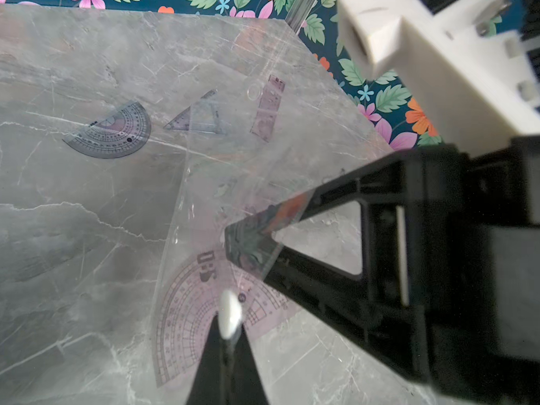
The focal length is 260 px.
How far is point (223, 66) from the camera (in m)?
0.443
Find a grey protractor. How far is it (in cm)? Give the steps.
Position in the image: (114, 138)
Opposite edges: (82, 153), (148, 117)
Apparent span = √((148 − 82)² + (153 − 117)²) = 75 px
Actual span ≈ 8.5 cm
Depth = focal length × actual span ÷ apparent span = 260 × 8.5 ÷ 75 = 29.5 cm
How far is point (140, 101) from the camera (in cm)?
33.6
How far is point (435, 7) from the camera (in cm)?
9.1
